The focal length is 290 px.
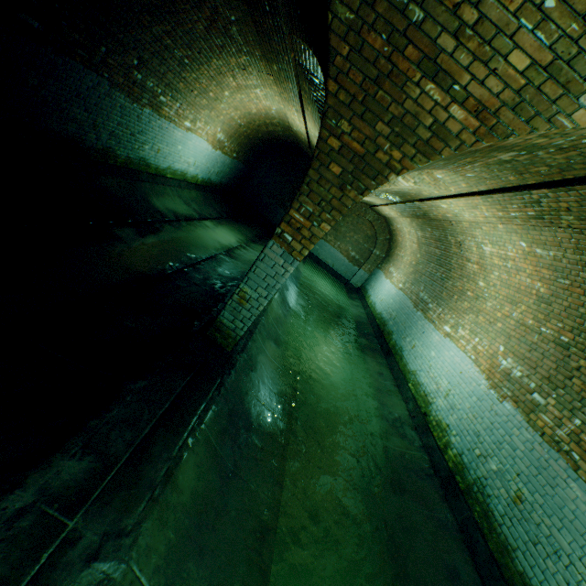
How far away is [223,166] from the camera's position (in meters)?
13.5

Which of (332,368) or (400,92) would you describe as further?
(332,368)

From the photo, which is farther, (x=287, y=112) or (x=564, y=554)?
(x=287, y=112)

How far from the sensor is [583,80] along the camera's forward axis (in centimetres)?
192

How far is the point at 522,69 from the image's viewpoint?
6.73 ft

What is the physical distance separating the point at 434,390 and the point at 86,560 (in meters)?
7.08

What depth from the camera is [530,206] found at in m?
4.20

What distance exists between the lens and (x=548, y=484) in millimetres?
4020

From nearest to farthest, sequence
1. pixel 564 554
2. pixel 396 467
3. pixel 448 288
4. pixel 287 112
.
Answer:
pixel 564 554, pixel 396 467, pixel 448 288, pixel 287 112

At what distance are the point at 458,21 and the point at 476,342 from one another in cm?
644

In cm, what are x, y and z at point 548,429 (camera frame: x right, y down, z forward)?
(386, 206, 441)

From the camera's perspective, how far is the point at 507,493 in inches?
172

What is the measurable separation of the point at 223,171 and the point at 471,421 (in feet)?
44.2

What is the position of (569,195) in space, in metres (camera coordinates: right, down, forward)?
(3.18, -1.12, 3.37)

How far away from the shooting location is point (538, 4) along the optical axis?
177 centimetres

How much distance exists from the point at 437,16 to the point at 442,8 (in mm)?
47

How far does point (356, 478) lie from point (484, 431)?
256 centimetres

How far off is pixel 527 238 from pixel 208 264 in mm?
6827

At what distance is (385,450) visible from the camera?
5.64 m

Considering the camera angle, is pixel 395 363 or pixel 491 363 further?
pixel 395 363

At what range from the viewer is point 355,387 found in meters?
7.24

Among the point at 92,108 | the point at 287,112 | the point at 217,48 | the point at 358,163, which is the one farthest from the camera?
the point at 287,112

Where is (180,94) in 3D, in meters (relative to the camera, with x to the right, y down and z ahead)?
(-2.94, -5.20, 7.68)
